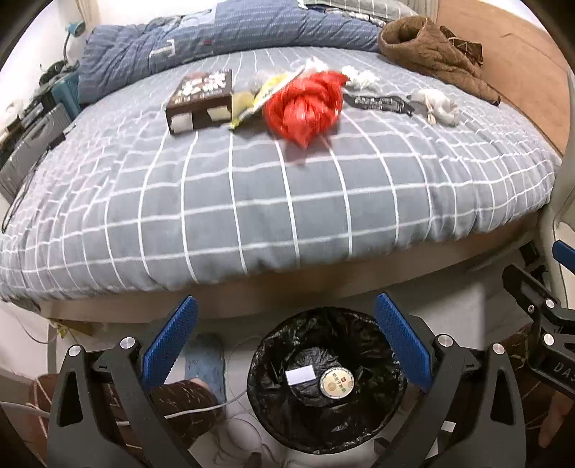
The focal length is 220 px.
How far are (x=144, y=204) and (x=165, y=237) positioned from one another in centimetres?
4.4

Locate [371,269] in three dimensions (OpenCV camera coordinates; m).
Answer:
(0.121, 0.046, 0.293)

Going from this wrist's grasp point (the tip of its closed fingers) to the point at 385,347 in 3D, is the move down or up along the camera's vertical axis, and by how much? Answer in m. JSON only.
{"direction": "down", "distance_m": 0.169}

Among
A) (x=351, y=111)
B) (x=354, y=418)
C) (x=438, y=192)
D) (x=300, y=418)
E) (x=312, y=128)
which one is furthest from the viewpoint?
(x=300, y=418)

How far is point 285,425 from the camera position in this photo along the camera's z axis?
0.968 feet

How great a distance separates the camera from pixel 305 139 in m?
0.18

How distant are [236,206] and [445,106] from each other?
0.37 m

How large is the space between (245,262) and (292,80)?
0.665 feet

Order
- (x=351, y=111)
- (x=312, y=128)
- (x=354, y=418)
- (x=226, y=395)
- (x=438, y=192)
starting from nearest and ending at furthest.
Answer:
(x=312, y=128), (x=438, y=192), (x=351, y=111), (x=354, y=418), (x=226, y=395)

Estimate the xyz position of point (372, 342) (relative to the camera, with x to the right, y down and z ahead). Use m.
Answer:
(0.170, 0.207, 0.374)

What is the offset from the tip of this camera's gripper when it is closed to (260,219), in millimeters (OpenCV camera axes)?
(-21, -49, 54)

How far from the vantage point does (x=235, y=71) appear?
1.470 feet

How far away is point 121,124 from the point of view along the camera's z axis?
31.9 centimetres

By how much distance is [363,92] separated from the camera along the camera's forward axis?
314mm

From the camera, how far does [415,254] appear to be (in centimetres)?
28.5

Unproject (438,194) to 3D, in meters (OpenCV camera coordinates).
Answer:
(0.167, -0.046, 0.196)

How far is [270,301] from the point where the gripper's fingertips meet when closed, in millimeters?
210

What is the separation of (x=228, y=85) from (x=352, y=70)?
0.26 metres

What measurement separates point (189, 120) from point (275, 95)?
0.417ft

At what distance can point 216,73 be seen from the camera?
0.29 meters

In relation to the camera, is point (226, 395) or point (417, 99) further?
point (226, 395)

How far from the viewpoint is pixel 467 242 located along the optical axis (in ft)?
1.00

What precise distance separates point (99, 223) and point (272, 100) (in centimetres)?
22.5

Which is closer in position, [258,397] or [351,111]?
[351,111]

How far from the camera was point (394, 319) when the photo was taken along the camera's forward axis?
87 mm

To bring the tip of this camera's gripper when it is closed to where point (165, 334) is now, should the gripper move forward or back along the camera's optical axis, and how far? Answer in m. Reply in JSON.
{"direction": "back", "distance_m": 0.057}

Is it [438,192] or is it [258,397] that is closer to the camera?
[438,192]
